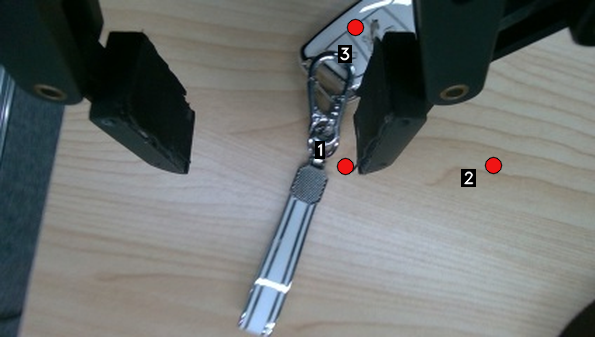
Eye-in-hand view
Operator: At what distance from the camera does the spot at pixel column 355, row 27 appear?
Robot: Approximately 15.3 centimetres
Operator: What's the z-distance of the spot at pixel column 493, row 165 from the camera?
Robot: Approximately 16.2 centimetres
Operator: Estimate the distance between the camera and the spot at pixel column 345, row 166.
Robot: Approximately 16.2 centimetres
